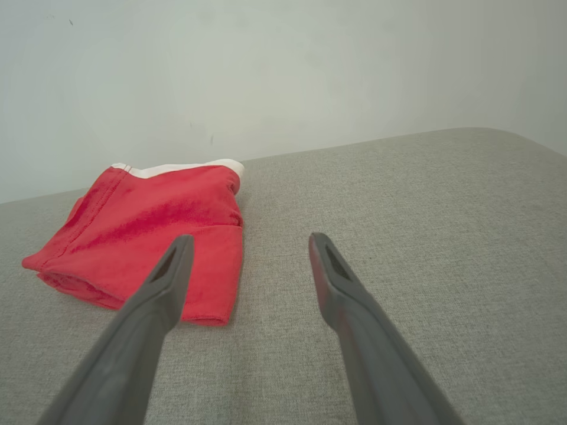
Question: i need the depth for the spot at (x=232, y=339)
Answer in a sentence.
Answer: The spot at (x=232, y=339) sits about 179 mm away.

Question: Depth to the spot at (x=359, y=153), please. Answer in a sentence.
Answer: It's about 403 mm away.

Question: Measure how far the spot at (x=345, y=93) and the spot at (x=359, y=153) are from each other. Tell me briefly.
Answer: Close to 221 mm.

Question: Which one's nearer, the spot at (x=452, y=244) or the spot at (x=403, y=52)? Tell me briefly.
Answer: Looks like the spot at (x=452, y=244).

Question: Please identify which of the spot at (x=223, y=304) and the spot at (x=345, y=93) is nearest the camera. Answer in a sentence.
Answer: The spot at (x=223, y=304) sits closer.

